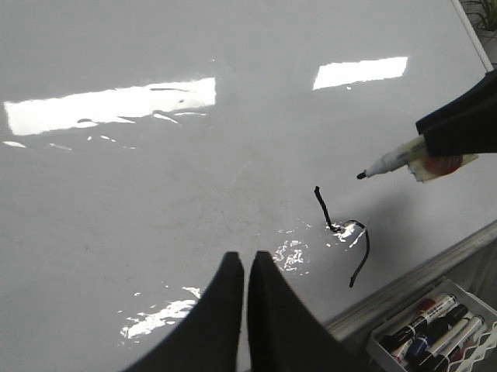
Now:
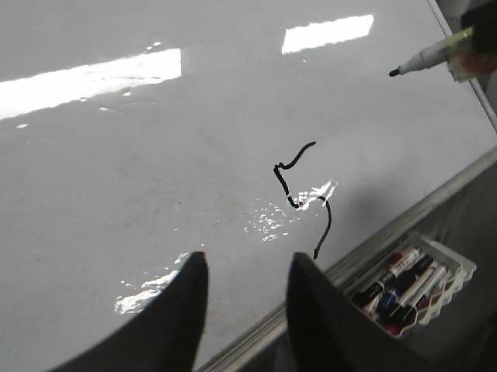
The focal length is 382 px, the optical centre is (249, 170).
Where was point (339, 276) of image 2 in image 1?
[373, 309]
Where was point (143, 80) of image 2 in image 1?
[196, 93]
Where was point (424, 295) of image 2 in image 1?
[457, 346]
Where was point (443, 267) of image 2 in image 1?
[478, 319]
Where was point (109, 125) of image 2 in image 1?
[163, 130]
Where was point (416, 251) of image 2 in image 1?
[450, 298]
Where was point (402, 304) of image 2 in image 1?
[433, 353]
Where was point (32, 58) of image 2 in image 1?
[101, 63]
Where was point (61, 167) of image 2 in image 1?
[116, 164]
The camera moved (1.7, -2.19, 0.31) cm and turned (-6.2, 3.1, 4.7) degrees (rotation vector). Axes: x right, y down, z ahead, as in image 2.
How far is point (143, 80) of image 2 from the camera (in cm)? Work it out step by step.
Match in image 1: (196, 93)
Lens distortion: small
Corrected for the turn = (196, 93) rotated by (6.2, -3.1, -4.7) degrees = (165, 54)
Shift in y = 54 − 80 = -26 px
Pixels from centre = 54 − 170 = -116 px
Depth = (focal length × move down − pixels from centre × move ahead) ÷ shift = (382 × (-2.19) − (-116) × 0.31) ÷ (-26) = (-836.58 − (-35.96)) ÷ (-26) = -800.62 ÷ (-26) = 30.8 cm
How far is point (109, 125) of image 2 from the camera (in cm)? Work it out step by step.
Match in image 1: (163, 130)
Lens distortion: small
Corrected for the turn = (163, 130) rotated by (6.2, -3.1, -4.7) degrees = (135, 95)
Shift in y = 95 − 125 = -30 px
Pixels from centre = 95 − 170 = -75 px
Depth = (focal length × move down − pixels from centre × move ahead) ÷ shift = (382 × (-2.19) − (-75) × 0.31) ÷ (-30) = (-836.58 − (-23.25)) ÷ (-30) = -813.33 ÷ (-30) = 27.1 cm
